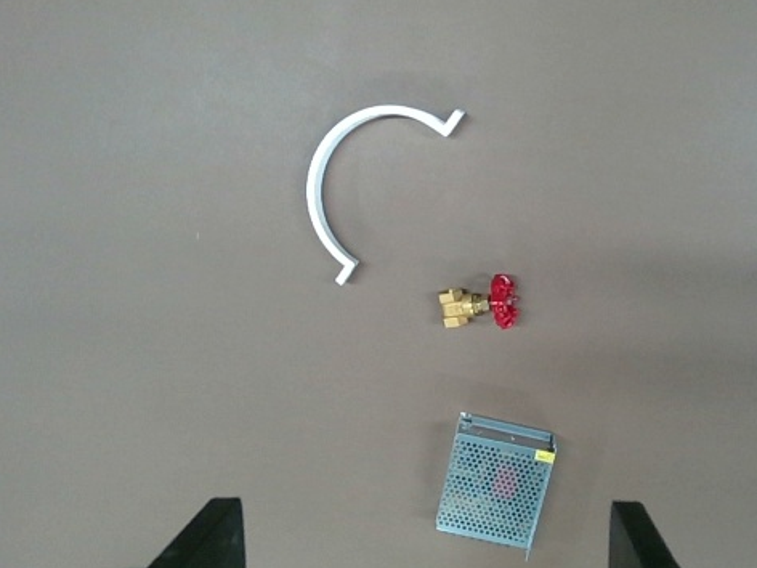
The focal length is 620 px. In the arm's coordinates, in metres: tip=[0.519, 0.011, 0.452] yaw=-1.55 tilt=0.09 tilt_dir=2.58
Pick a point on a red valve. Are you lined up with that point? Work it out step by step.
Red valve: at (504, 297)
Spot straight below the gripper: (477, 287)
Gap right in the image ≈ 0.025 m
Gap up in the image ≈ -0.004 m
Image right, in the arm's axes = (cos(yaw), sin(yaw)) = (cos(-1.55), sin(-1.55)) = (0.021, -1.000)
Image up, in the arm's axes = (-sin(yaw), cos(yaw)) = (1.000, 0.021)
Move = gap right × image right + gap up × image up = 0.025 × (0.021, -1.000) + (-0.004) × (1.000, 0.021) = (-0.003, -0.025) m
Goal = tip + move = (0.519, 0.011) + (-0.003, -0.025) = (0.516, -0.014) m
Length of the move = √((-0.003)² + (-0.025)²) = 0.025 m
Lined up (within 0.02 m)? 0.025 ≥ 0.02, so no
